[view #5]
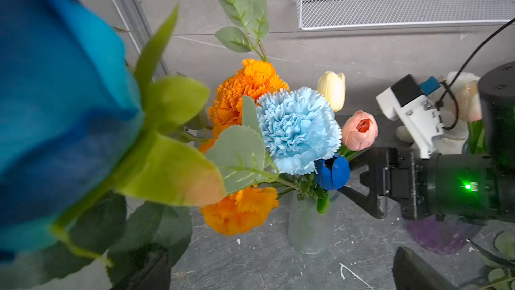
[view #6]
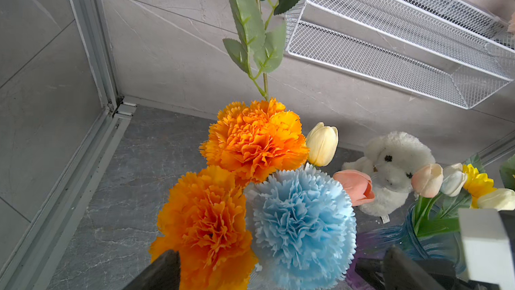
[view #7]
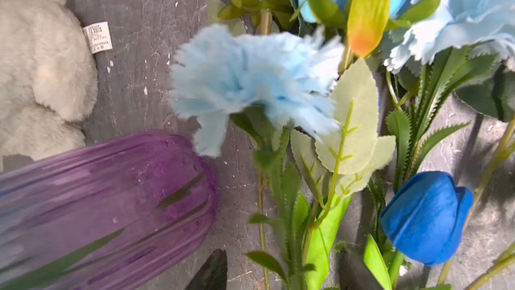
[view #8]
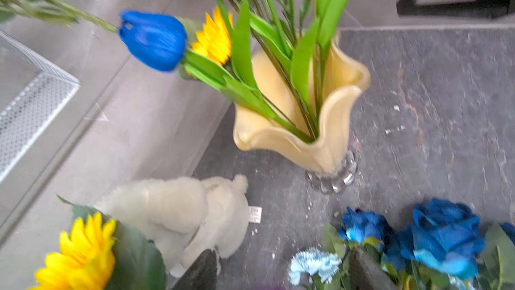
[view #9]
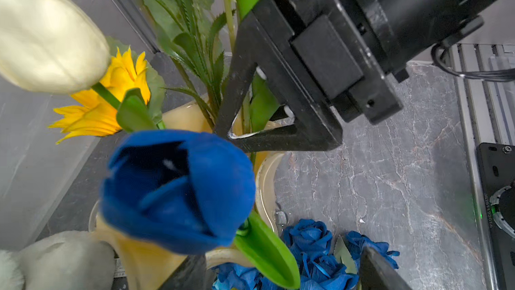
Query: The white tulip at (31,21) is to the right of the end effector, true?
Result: No.
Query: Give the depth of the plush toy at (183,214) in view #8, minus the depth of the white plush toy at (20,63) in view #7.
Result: 85 mm.
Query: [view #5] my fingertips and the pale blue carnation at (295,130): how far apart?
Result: Roughly 88 mm.
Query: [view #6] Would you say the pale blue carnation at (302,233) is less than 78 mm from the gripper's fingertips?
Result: Yes.
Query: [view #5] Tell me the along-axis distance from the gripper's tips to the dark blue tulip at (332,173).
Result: Roughly 120 mm.
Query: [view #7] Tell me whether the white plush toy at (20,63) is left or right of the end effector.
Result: Left.
